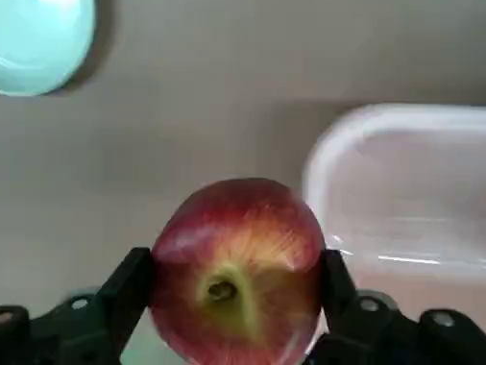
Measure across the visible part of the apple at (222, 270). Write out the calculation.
True span ≈ 6.1 cm
Edges: (156, 267), (319, 276)
Span in the image = √((319 − 156)² + (276 − 267)²) = 163 px
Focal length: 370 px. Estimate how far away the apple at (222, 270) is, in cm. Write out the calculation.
Depth = focal length × true span / span in the image = 370 × 6.1 / 163 = 13.8 cm
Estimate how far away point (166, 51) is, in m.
0.40
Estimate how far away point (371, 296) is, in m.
0.10
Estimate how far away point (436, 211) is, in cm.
41.1
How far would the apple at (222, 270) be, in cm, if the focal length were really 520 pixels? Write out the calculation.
Depth = focal length × true span / span in the image = 520 × 6.1 / 163 = 19.5 cm
